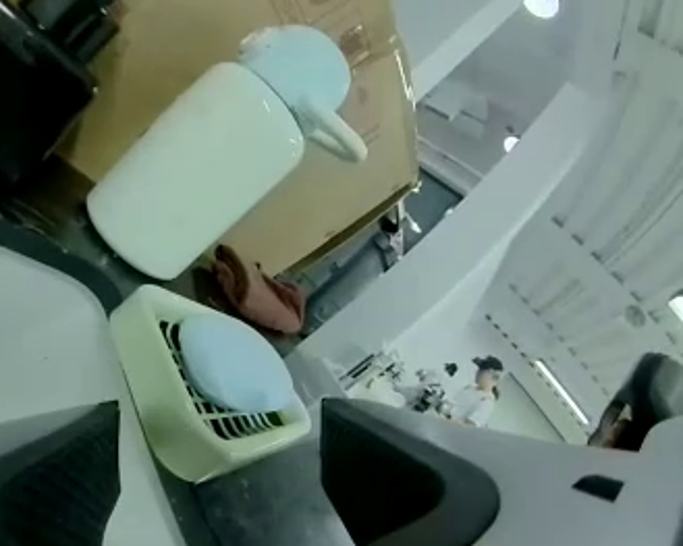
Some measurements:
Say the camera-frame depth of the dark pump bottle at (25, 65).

It's 6.4 centimetres away.

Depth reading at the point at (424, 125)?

I'd say 423.2 centimetres.

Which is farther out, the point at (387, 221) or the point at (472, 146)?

The point at (472, 146) is more distant.

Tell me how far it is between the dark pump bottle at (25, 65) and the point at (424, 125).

Around 476.3 centimetres, point to point.

